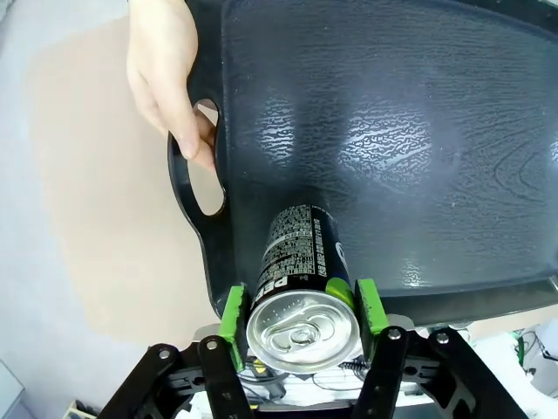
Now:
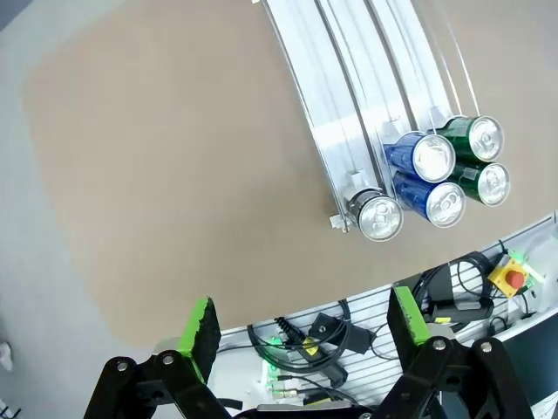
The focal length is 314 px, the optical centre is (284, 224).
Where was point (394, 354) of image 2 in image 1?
[331, 387]
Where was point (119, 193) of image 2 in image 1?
[111, 219]
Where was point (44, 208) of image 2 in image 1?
[35, 203]
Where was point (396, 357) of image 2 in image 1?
[332, 389]
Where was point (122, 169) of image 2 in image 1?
[118, 199]
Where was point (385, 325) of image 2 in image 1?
[330, 364]
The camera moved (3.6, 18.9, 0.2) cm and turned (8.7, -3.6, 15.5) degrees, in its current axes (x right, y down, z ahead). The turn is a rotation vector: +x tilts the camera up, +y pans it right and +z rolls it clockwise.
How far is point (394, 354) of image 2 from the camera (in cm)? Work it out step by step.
Match in image 1: (331, 387)
Lens distortion: too large to triangulate
Depth ≈ 71.8 cm
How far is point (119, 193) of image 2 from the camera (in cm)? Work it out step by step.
Match in image 1: (111, 219)
Lens distortion: too large to triangulate
Depth ≈ 47.8 cm
